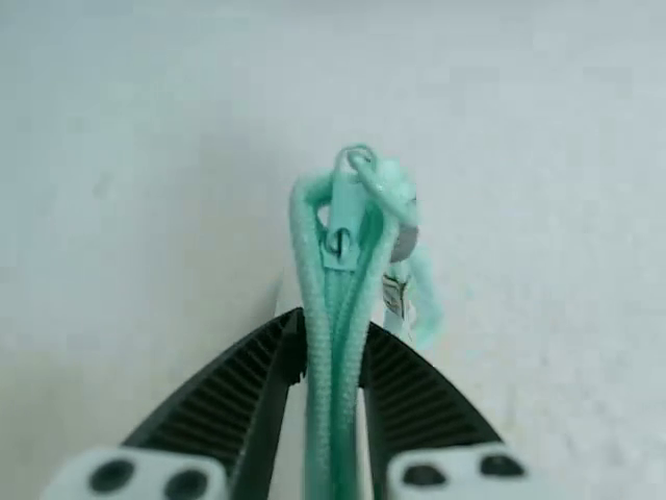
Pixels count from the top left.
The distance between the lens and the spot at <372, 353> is 12 cm.
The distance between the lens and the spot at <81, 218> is 36 cm.
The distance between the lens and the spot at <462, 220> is 30 cm.
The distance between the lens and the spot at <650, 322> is 27 cm.
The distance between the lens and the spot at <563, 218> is 29 cm.
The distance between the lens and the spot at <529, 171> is 30 cm.
